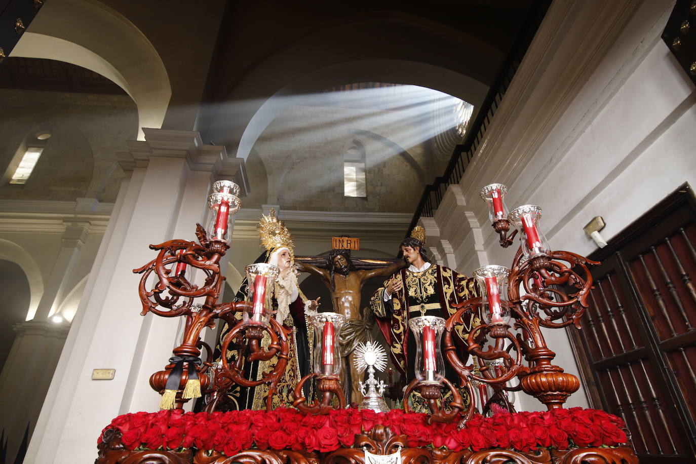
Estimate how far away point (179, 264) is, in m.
2.455
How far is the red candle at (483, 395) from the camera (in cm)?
312.5
